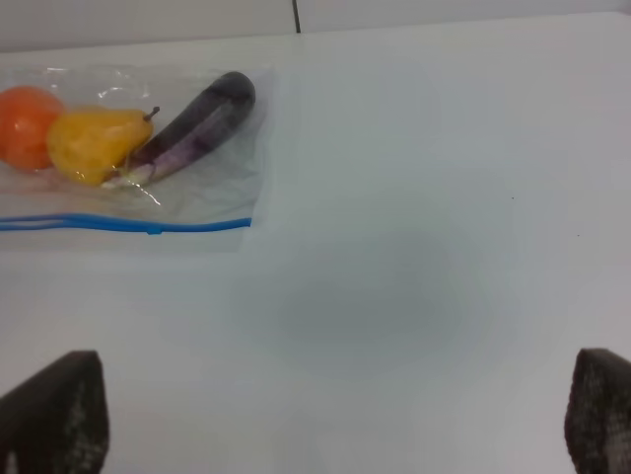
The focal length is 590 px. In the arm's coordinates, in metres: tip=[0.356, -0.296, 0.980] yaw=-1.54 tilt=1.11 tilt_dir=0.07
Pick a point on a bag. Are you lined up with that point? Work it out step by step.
Bag: at (222, 182)
Going straight down, the gripper lands: below the picture
Error right in the picture ≈ -0.106 m
Error up in the picture ≈ 0.342 m
Picture right, in the arm's axes = (cos(yaw), sin(yaw)) = (cos(-1.54), sin(-1.54)) = (0.031, -1.000)
Picture up, in the arm's axes = (-sin(yaw), cos(yaw)) = (1.000, 0.031)
Move = error right × picture right + error up × picture up = -0.106 × (0.031, -1.000) + 0.342 × (1.000, 0.031) = (0.339, 0.117) m
New position = tip + move = (0.356, -0.296) + (0.339, 0.117) = (0.695, -0.179) m
Distance to move = √(0.339² + 0.117²) = 0.359 m
Lined up (within 0.02 m)? 0.359 ≥ 0.02, so no
